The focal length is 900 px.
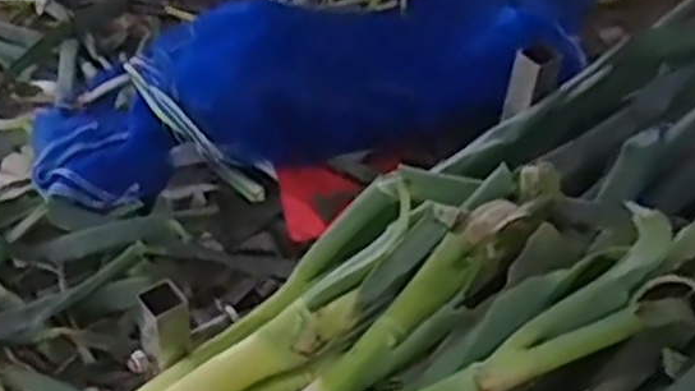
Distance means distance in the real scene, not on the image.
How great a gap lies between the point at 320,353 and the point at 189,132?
725 mm

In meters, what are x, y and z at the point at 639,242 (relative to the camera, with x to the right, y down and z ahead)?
(0.168, 0.028, 0.538)

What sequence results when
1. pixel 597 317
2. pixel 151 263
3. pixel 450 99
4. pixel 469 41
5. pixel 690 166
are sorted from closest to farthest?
pixel 597 317, pixel 690 166, pixel 151 263, pixel 450 99, pixel 469 41

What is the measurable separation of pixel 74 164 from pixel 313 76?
1.233 feet

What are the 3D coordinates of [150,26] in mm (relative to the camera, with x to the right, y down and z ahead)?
(-356, -303, 1617)

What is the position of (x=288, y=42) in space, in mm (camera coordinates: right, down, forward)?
(-90, -224, 1352)

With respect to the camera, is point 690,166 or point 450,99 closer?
point 690,166

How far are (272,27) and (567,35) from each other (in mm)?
475

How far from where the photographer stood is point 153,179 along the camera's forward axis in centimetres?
118.9

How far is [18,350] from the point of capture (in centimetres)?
98.5

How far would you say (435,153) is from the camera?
130.2cm

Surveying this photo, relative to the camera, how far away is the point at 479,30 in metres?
1.479

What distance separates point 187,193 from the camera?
1.201 m

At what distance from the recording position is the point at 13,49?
1516mm

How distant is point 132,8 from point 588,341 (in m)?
1.297

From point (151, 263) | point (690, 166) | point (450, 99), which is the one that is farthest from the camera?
point (450, 99)

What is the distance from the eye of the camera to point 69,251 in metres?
1.091

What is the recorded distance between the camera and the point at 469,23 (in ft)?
4.940

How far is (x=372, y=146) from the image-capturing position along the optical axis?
1320 mm

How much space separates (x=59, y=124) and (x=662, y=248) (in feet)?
3.243

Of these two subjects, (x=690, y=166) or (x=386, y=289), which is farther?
(x=690, y=166)

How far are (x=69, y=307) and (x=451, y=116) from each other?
582 mm

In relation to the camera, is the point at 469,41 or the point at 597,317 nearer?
the point at 597,317
